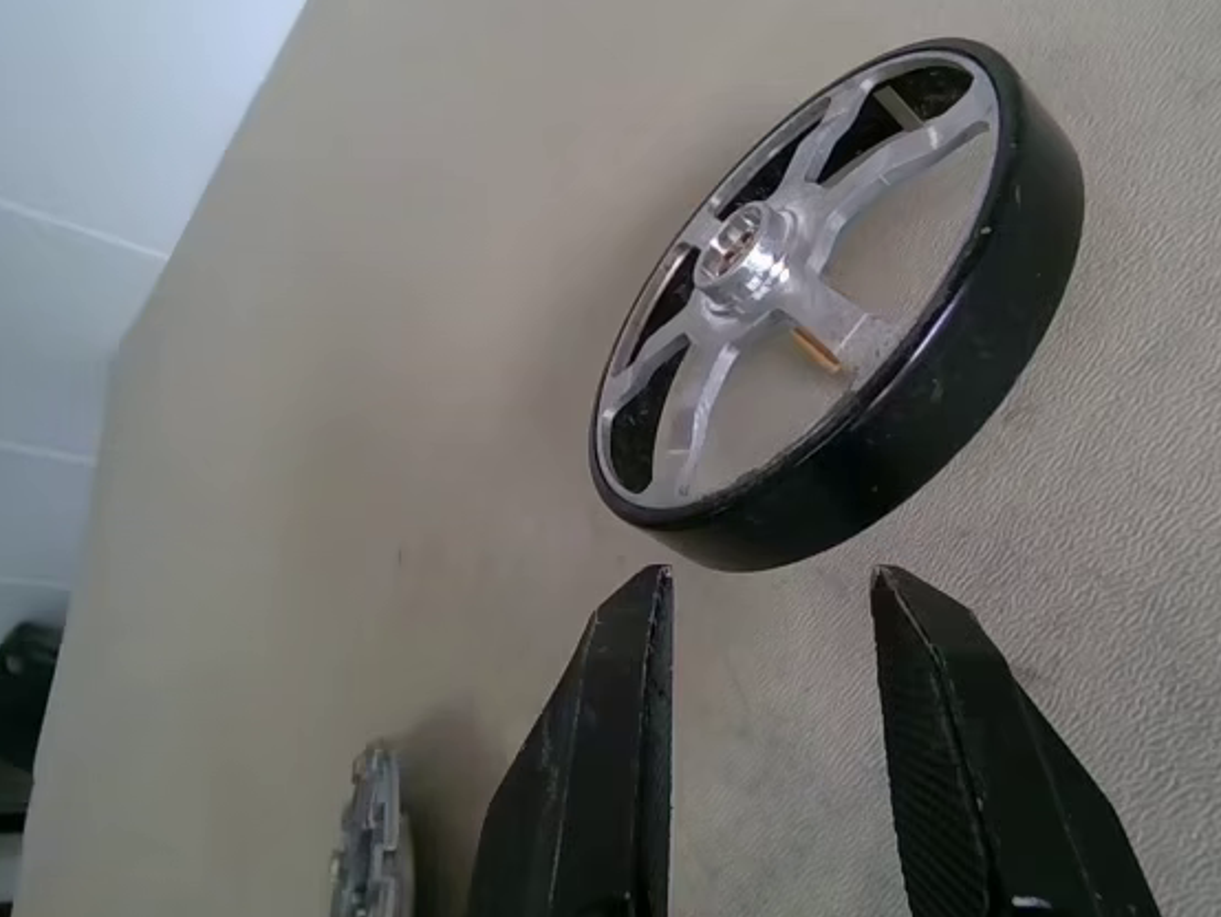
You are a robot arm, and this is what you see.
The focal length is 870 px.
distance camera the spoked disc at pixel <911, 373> around 10.5 centimetres
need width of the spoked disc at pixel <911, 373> around 7.8 centimetres
